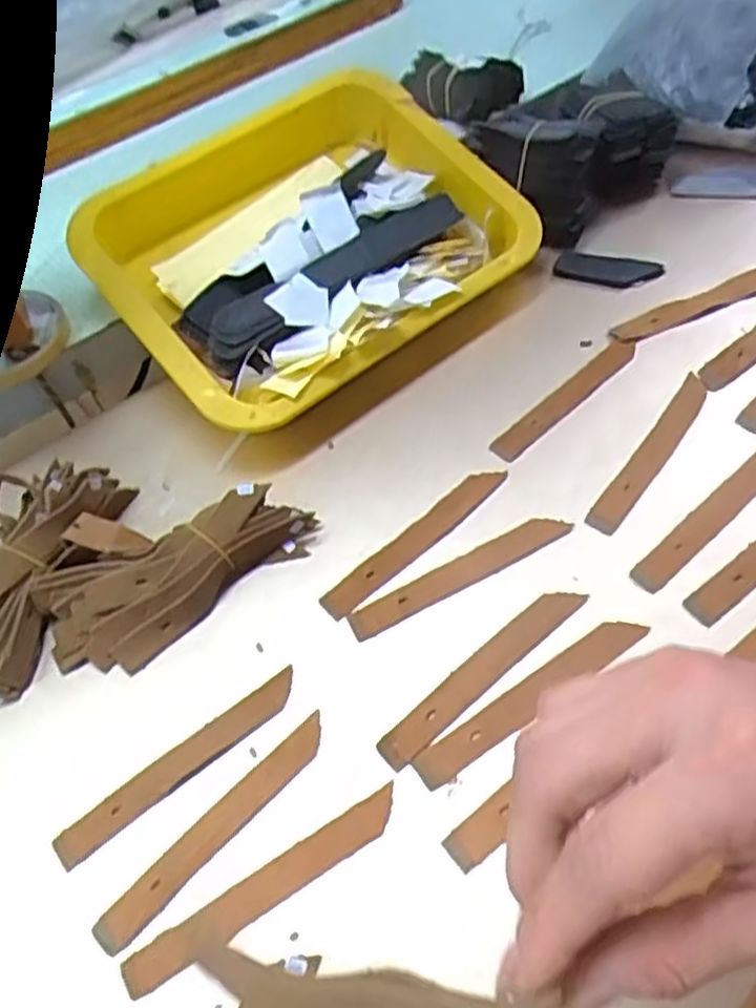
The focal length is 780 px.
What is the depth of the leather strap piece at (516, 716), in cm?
36.0
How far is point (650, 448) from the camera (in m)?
0.43
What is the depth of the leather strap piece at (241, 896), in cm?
32.4
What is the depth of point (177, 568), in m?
0.39
